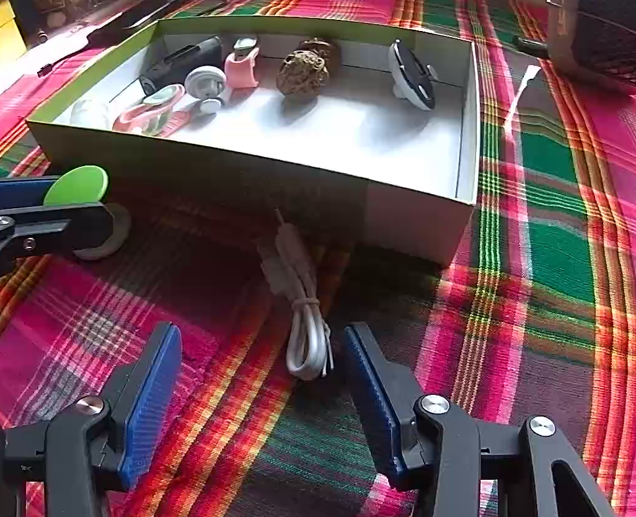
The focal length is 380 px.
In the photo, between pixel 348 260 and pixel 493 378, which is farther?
pixel 348 260

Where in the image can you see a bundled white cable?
[304, 310]

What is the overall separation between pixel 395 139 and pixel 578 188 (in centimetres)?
11.0

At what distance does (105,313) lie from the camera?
138 mm

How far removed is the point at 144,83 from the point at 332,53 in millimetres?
128

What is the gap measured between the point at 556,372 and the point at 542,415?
0.71 inches

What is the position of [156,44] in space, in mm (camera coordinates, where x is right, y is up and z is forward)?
(-126, 175, 254)

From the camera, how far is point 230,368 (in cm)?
12.7

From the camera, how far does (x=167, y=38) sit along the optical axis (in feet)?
0.84

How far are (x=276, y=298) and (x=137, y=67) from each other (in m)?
0.23

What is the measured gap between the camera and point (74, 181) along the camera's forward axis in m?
0.14

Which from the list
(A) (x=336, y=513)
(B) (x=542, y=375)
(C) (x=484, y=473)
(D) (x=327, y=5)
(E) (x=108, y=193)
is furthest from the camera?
(D) (x=327, y=5)

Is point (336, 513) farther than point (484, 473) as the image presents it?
Yes

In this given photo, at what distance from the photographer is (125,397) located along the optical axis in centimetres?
7.6

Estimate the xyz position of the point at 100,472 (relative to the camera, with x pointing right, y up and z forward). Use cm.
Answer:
(-4.1, -4.3, 5.7)

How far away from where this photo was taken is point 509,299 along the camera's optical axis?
0.14 meters

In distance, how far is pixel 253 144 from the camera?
0.634 feet

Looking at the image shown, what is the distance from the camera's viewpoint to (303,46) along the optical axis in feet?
0.70
